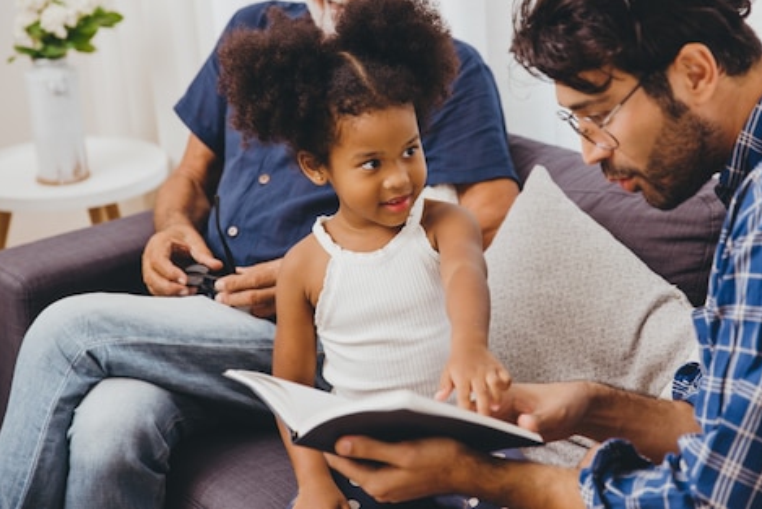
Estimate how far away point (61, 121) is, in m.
3.107
